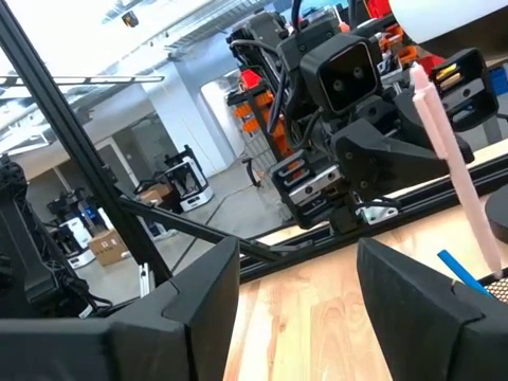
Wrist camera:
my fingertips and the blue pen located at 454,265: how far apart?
16.9 centimetres
